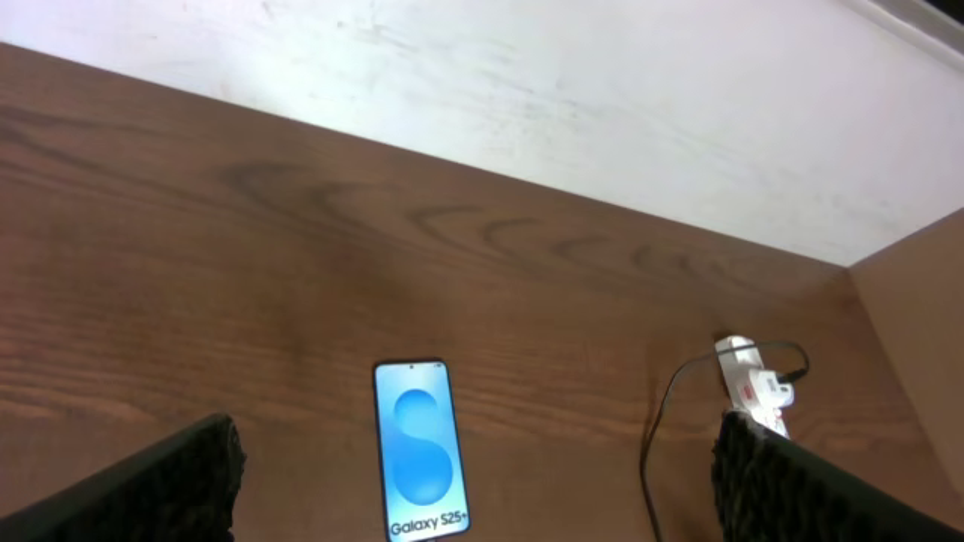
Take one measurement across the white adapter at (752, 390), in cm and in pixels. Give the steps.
True span ≈ 6.5 cm
Opposite edges: (734, 407), (772, 372)
Apparent span = √((772 - 734)² + (407 - 372)²) = 52 px
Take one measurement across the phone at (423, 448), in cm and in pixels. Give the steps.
True span ≈ 7.4 cm
Opposite edges: (379, 453), (459, 445)
Apparent span = √((459 - 379)² + (453 - 445)²) = 80 px
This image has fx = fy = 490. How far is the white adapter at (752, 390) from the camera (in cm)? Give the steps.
Depth = focal length · true span / apparent span = 490 · 6.5 / 52 = 61.2 cm
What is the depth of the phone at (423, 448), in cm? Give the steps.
Depth = focal length · true span / apparent span = 490 · 7.4 / 80 = 45.3 cm
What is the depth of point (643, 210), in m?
0.764
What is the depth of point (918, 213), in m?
0.813
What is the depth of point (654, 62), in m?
0.531
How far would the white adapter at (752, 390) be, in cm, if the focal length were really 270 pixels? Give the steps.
Depth = focal length · true span / apparent span = 270 · 6.5 / 52 = 33.8 cm
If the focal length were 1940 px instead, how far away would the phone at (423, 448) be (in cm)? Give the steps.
Depth = focal length · true span / apparent span = 1940 · 7.4 / 80 = 179.4 cm
